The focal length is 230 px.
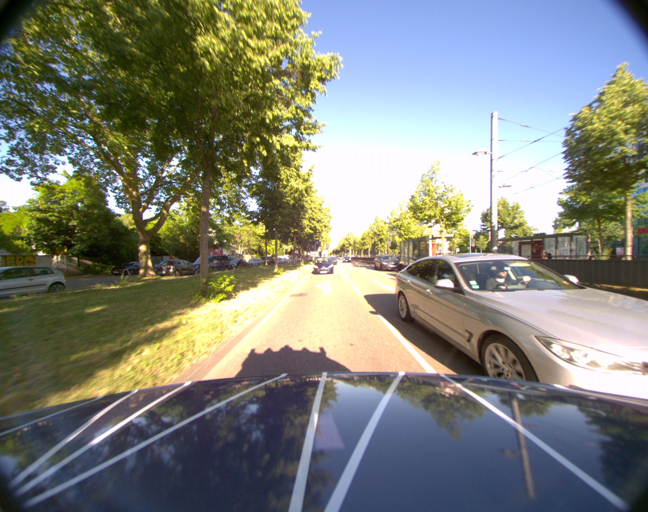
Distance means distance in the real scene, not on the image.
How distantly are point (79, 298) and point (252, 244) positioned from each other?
61501 mm

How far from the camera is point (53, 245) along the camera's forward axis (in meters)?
21.0

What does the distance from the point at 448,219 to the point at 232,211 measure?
15977 millimetres

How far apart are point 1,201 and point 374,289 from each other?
92.5 meters

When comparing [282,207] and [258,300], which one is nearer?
[258,300]

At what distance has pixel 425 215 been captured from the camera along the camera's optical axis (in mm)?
17750

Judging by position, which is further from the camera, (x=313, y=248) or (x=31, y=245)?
(x=313, y=248)

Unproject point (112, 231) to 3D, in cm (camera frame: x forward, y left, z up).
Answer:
(2327, 2180, 274)

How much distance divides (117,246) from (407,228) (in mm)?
30988

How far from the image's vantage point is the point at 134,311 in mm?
6271

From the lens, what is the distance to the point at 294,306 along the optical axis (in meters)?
7.85

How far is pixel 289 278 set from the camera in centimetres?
1553

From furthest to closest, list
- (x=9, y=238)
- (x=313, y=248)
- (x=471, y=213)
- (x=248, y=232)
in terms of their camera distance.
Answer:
(x=248, y=232) > (x=313, y=248) > (x=9, y=238) > (x=471, y=213)

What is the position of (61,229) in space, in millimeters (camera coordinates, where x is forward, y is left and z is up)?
(19663, 22786, 2496)

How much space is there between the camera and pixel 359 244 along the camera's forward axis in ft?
186

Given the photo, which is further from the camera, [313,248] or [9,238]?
[313,248]

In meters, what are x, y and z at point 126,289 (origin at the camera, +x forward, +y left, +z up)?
(10.05, 8.76, -1.36)

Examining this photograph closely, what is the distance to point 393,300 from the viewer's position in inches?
228

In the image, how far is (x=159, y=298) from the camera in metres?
8.11

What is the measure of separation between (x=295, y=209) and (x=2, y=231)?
30731mm

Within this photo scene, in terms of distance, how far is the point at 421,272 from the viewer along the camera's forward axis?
457cm

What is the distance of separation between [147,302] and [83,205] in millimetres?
25193

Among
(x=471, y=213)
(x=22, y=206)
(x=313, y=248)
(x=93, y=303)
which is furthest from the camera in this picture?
(x=313, y=248)
